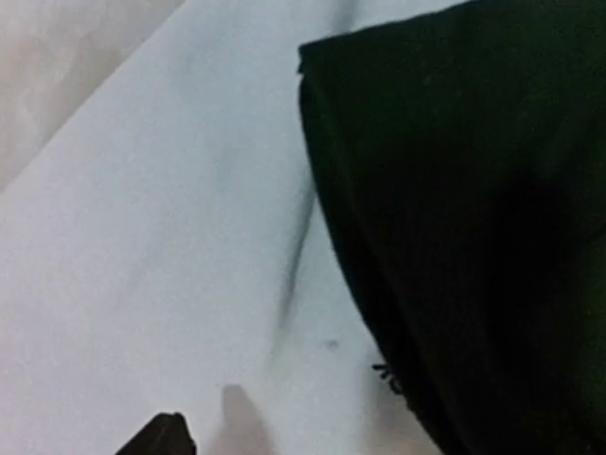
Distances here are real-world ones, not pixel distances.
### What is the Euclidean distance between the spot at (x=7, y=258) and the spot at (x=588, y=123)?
Around 14.9 centimeters

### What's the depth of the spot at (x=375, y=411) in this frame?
Around 13.3 centimeters

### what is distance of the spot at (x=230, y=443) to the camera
Around 14.0 centimeters

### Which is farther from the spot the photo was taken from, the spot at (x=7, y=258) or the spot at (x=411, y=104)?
The spot at (x=7, y=258)

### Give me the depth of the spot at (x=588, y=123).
Around 10.0 centimeters

